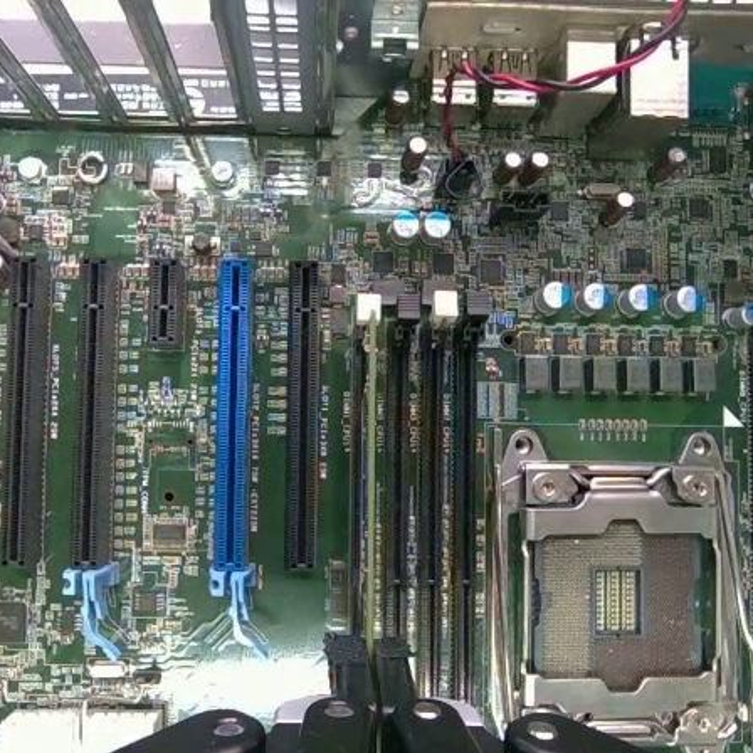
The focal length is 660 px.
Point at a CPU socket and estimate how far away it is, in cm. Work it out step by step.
Position in the image: (634, 634)
Opposite edges: (491, 597), (743, 602)
Apparent size = sqrt((743 - 491)^2 + (602 - 597)^2) = 252 px
Physical size: about 7.8 cm
Distance = focal length * physical size / apparent size = 660 * 7.8 / 252 = 20.4 cm
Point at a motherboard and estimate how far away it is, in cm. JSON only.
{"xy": [227, 404], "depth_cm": 19.6}
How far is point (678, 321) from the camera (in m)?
0.207
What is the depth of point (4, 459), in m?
0.195
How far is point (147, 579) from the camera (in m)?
0.198
